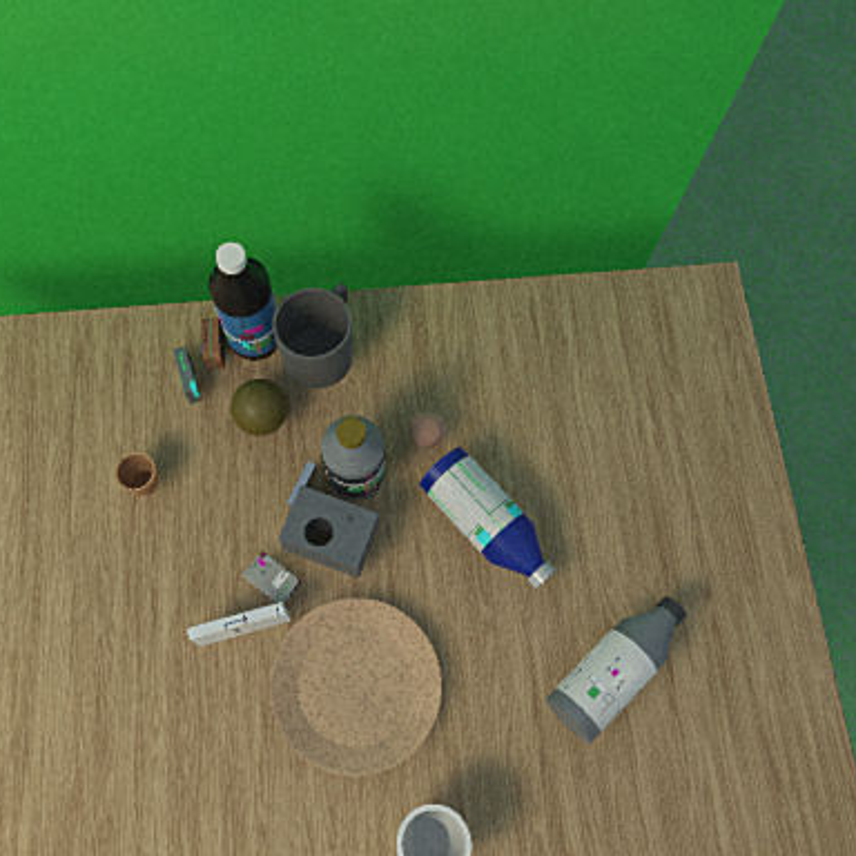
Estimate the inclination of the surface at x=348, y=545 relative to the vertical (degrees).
89°.

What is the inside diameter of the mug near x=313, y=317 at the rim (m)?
0.082 m.

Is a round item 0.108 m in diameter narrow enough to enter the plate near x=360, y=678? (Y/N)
Y.

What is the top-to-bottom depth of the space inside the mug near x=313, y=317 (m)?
0.089 m.

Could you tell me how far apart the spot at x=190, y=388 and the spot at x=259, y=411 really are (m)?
0.098 m.

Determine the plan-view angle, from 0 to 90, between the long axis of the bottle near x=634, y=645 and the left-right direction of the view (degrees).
45°.

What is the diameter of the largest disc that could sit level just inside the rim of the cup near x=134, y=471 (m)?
0.040 m.

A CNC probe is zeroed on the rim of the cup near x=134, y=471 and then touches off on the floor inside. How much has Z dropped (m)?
0.044 m.

